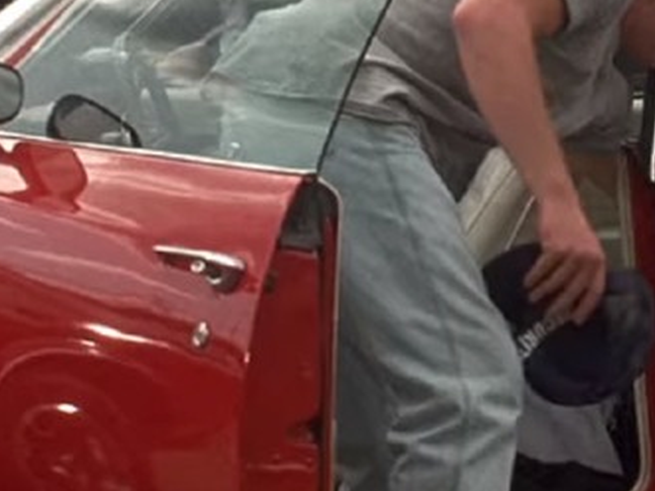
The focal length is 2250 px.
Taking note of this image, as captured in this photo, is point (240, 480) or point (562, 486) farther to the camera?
point (562, 486)

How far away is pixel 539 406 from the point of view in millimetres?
4157

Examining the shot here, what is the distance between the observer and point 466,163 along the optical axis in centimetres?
395

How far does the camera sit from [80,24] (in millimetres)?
4067

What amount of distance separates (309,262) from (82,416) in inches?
17.0

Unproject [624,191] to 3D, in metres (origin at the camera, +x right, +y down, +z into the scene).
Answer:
(0.53, -0.10, 4.02)

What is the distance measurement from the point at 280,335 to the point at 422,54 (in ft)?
1.92

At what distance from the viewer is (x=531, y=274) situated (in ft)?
12.2

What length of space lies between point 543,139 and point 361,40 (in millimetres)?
372

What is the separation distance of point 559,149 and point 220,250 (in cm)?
58

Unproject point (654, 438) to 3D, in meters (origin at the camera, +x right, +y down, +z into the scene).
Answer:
(0.58, 0.34, 4.01)

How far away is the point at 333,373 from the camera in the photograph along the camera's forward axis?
360 cm

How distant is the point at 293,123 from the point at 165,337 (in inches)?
18.1

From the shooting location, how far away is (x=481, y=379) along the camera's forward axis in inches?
145

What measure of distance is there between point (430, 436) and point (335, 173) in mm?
464

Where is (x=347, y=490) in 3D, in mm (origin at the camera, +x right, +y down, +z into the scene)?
(34, 419, 3892)

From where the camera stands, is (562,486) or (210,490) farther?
(562,486)

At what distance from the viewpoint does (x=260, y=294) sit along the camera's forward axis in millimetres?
3487

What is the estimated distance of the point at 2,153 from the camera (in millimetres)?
3826

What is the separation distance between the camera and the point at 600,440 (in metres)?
4.13
